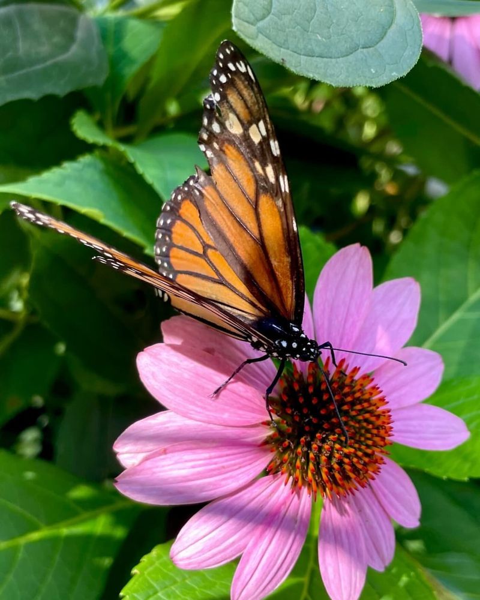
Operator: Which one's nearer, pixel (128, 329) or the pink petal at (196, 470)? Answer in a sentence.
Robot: Between the pink petal at (196, 470) and pixel (128, 329), the nearer to the camera turns out to be the pink petal at (196, 470).
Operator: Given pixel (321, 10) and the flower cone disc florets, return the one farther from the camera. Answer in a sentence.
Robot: Comparing pixel (321, 10) with the flower cone disc florets, the object at greater depth is the flower cone disc florets.
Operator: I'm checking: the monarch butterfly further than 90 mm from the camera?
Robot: Yes.
